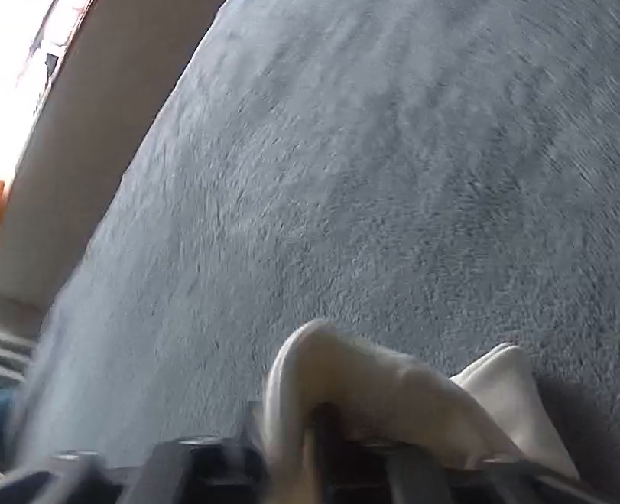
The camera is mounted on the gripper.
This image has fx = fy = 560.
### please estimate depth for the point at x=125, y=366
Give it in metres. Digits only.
0.459

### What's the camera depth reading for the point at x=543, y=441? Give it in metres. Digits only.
0.133

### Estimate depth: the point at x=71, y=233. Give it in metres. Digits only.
1.464

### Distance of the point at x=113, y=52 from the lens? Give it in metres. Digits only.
1.210

